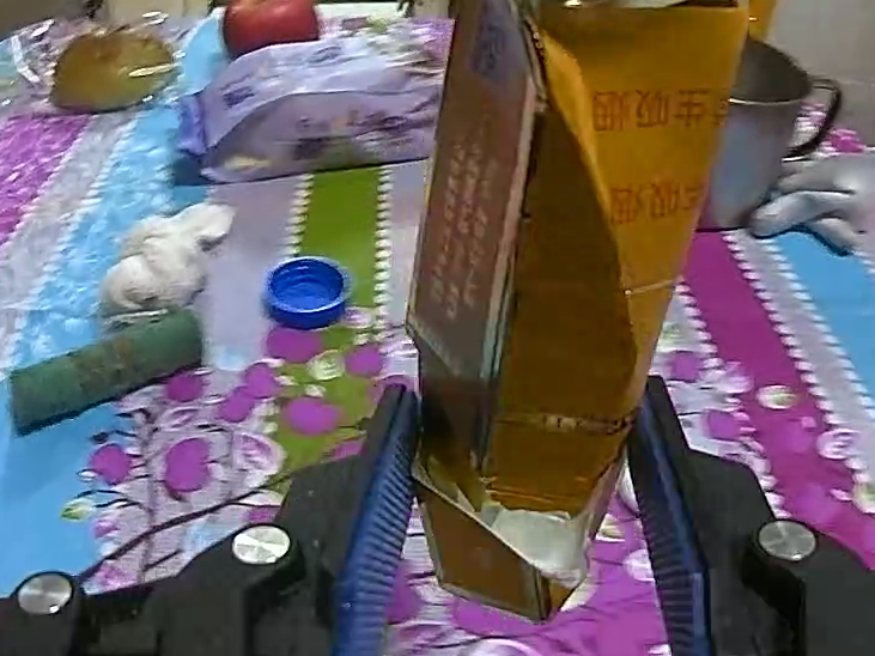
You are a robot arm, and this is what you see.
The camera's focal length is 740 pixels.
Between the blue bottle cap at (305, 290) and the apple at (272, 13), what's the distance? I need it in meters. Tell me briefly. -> Looks like 0.259 m.
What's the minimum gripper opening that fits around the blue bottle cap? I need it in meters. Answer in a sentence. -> I'd put it at 0.041 m.
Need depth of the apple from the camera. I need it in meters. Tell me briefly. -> Roughly 0.497 m from the viewpoint.
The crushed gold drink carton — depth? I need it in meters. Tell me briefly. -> Roughly 0.078 m from the viewpoint.
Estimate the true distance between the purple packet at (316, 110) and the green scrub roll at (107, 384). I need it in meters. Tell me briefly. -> Roughly 0.201 m.
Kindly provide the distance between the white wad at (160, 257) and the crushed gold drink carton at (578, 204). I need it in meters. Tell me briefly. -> approx 0.277 m
